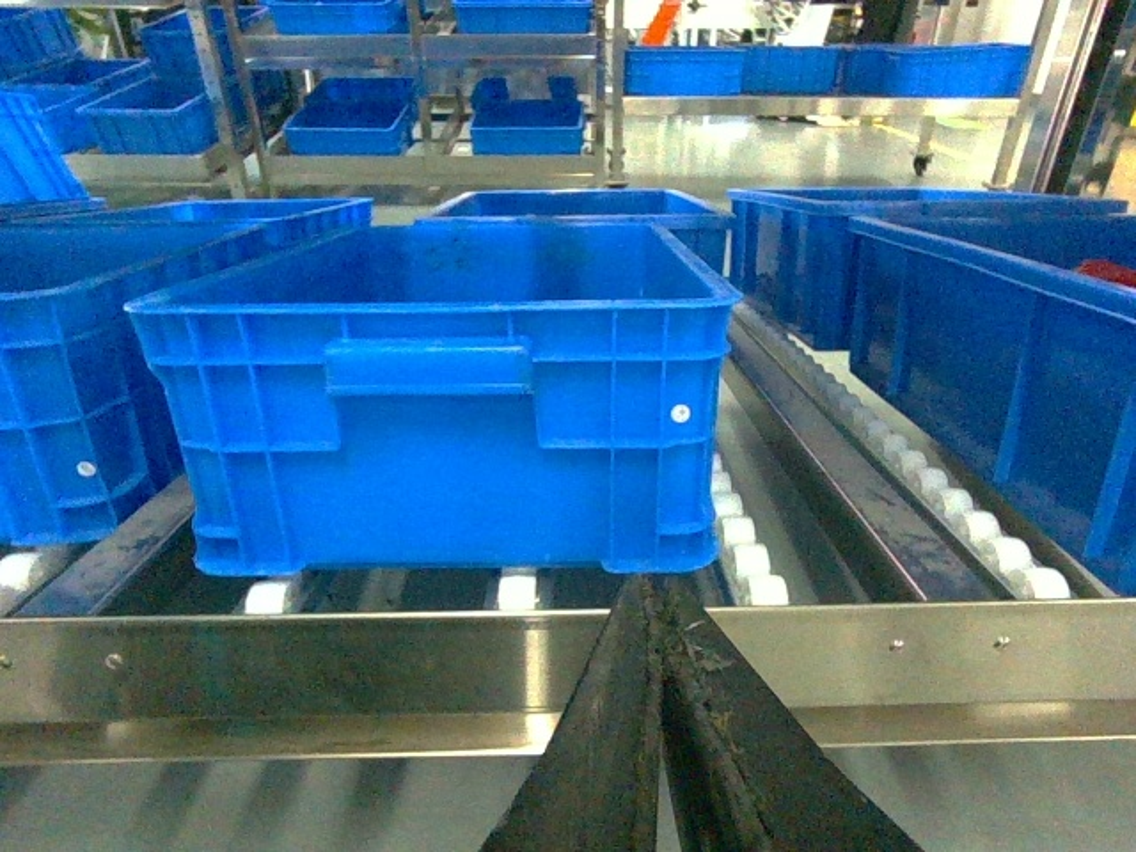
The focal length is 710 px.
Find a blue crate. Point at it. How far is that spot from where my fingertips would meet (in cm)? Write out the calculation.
Where the fingertips would meet: at (640, 601), depth ≈ 10.1 cm
Blue crate: at (451, 394), depth ≈ 37.3 cm
Ahead = object depth - fingertip depth = 37.3 - 10.1 = 27.2 cm
Right of the fingertips ≈ -7.4 cm
Down from the fingertips ≈ -4.7 cm
Distance = √(ahead² + right² + down²) = √(27.2² + (-7.4)² + (-4.7)²) = 28.6 cm
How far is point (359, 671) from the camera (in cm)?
36.9
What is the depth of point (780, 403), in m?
0.655
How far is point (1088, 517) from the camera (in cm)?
43.2
